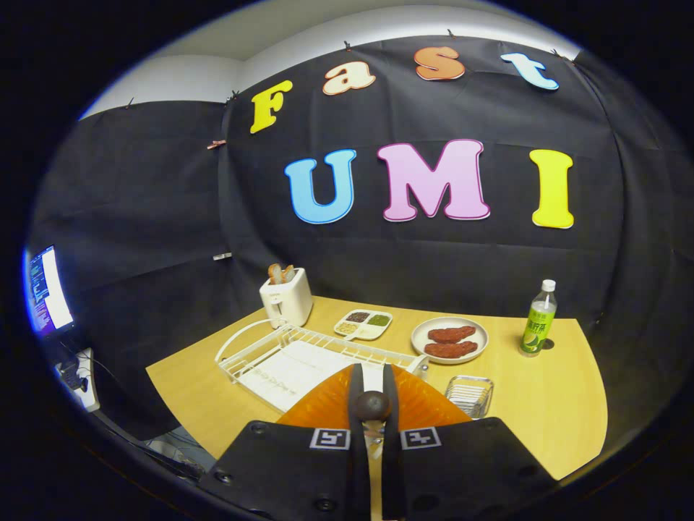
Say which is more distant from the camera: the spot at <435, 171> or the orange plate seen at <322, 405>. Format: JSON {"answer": "spot at <435, 171>"}
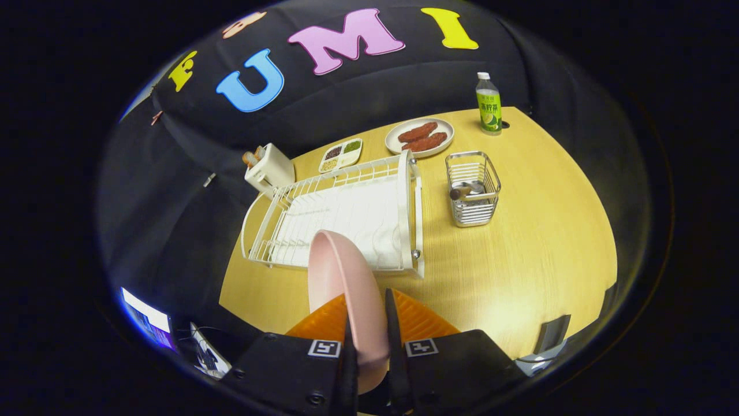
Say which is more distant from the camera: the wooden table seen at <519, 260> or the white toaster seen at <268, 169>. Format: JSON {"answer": "white toaster"}
